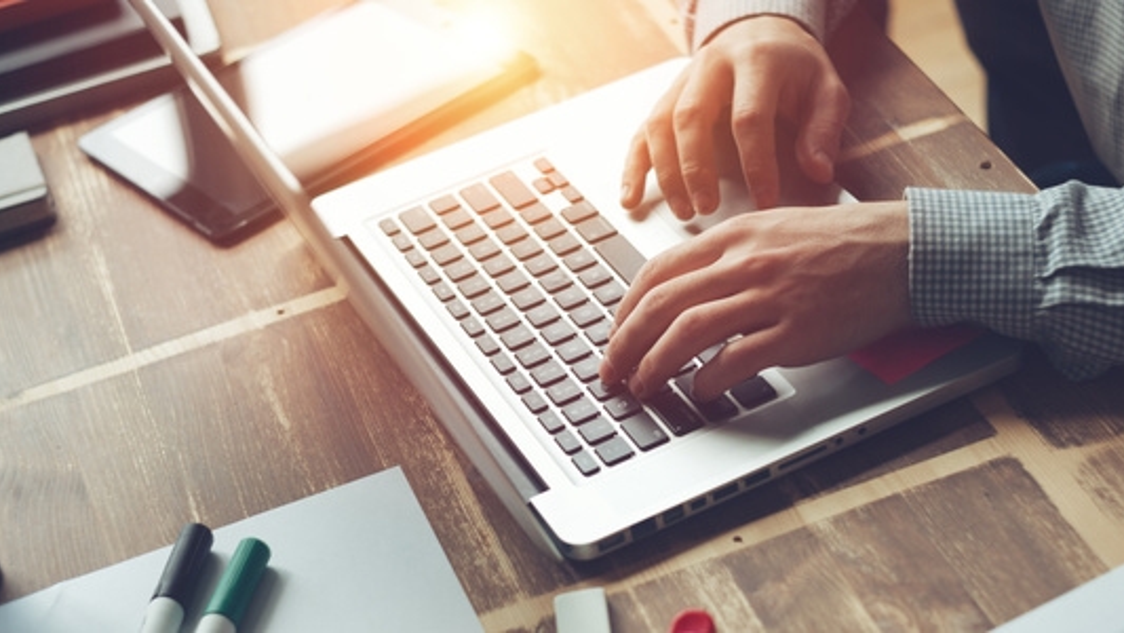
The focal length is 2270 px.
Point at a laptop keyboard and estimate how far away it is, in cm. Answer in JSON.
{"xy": [553, 311], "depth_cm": 143.2}
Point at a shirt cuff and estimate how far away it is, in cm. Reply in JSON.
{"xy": [975, 260], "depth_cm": 137.6}
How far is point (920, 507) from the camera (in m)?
1.311
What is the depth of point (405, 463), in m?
1.380
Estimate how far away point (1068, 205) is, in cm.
140.1
